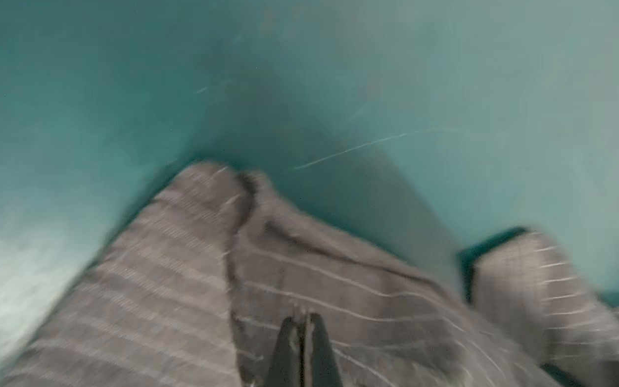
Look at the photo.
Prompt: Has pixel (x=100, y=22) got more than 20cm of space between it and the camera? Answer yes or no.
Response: no

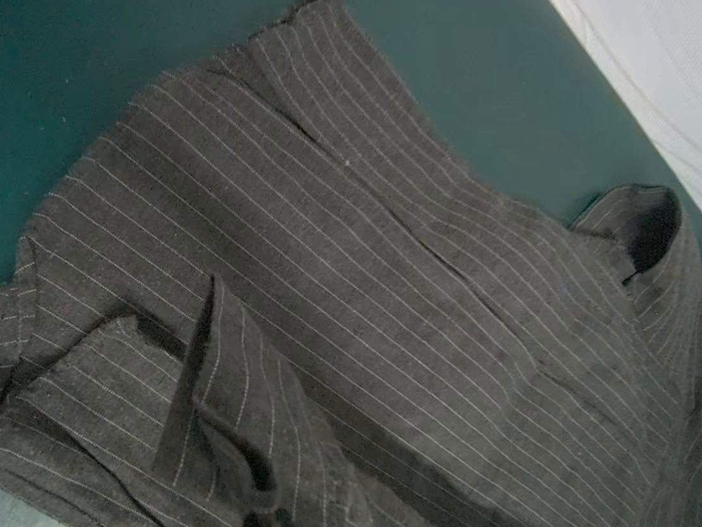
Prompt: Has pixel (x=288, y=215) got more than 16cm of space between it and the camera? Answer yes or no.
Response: yes

